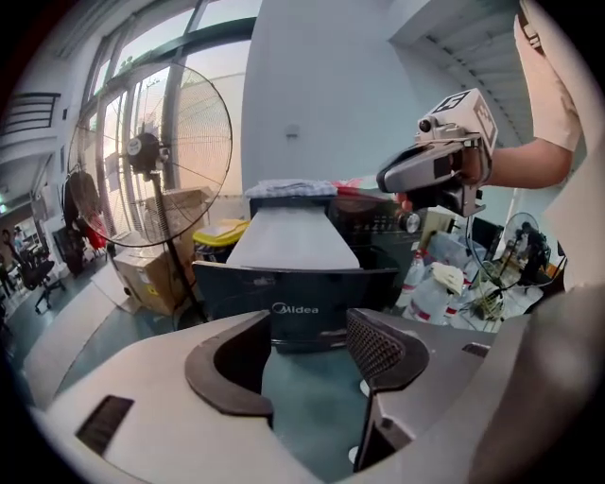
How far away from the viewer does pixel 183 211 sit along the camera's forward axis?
944 mm

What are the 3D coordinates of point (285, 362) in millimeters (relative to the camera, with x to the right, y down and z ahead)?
(-110, 671, 646)

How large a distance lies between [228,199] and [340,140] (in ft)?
3.81

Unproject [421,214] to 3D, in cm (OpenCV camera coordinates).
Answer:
(39.3, -9.2, 40.8)

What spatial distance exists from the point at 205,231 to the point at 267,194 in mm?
823

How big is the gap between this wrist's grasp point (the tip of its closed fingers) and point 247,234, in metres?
0.19

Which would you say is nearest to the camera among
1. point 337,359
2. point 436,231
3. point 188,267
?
point 337,359

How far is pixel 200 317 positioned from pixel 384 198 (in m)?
1.23

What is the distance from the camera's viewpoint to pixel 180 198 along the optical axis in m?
0.91

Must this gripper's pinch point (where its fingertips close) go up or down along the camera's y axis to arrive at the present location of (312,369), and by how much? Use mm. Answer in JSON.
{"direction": "down", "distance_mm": 630}

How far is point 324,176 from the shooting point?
105.9cm

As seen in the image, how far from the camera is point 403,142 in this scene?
0.97 metres

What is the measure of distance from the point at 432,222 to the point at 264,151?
182.6cm

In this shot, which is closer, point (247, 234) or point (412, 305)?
point (247, 234)

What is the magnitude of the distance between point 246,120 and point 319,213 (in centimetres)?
102.7

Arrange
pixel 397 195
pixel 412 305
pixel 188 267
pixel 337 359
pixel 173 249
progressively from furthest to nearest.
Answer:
pixel 188 267, pixel 412 305, pixel 337 359, pixel 173 249, pixel 397 195

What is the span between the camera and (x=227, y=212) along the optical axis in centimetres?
131.3

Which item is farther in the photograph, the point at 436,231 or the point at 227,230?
the point at 436,231

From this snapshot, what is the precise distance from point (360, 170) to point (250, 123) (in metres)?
0.91

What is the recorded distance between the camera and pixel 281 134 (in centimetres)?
88.7

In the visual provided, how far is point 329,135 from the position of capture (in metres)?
0.92

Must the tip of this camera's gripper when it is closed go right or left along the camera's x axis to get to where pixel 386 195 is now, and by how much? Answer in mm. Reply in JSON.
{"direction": "right", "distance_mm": 225}

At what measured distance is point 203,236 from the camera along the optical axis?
0.82 metres

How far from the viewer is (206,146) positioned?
1117mm

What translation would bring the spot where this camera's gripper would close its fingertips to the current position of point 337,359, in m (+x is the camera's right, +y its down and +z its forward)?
(0.170, 0.607, 0.542)

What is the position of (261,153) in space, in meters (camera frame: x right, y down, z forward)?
(-0.325, -0.641, 0.927)
